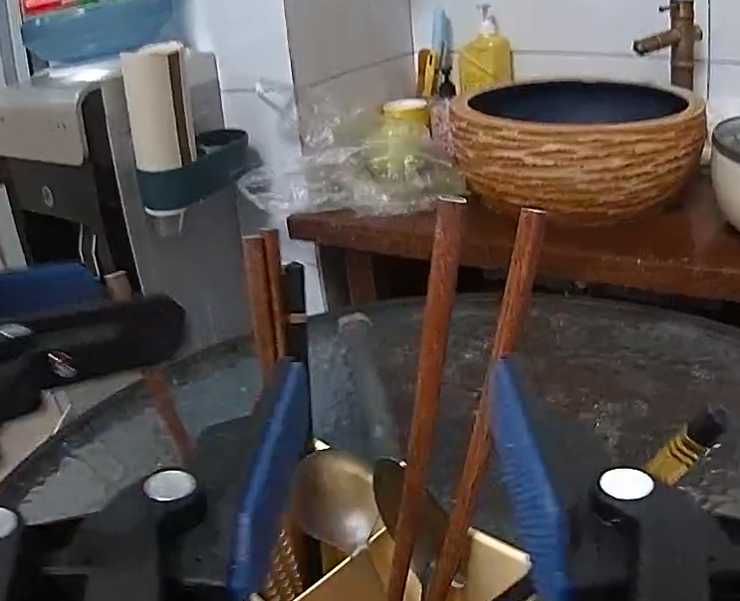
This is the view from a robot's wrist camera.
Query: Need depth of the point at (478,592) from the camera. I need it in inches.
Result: 8
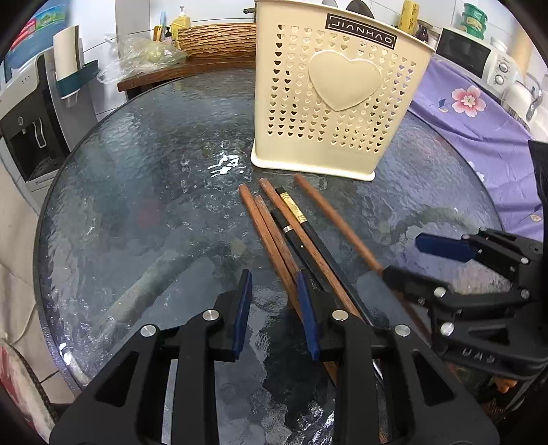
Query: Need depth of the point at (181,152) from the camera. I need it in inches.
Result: 8
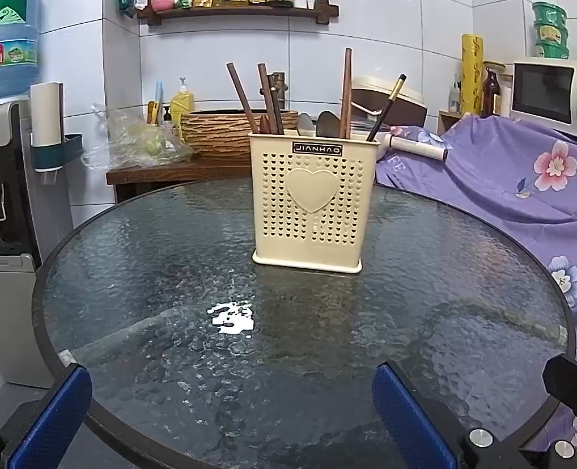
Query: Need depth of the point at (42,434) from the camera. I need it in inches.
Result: 2
